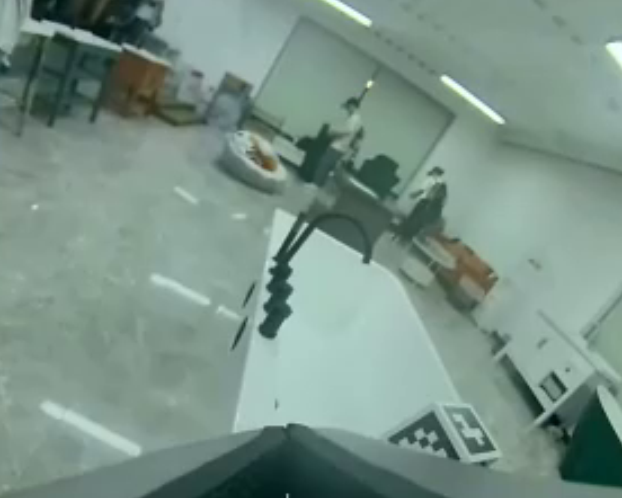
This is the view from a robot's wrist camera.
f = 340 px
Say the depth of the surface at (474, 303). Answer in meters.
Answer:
4.46 m
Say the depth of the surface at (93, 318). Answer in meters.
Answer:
1.15 m
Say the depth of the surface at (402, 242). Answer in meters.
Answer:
5.32 m
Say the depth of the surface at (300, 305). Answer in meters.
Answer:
1.69 m
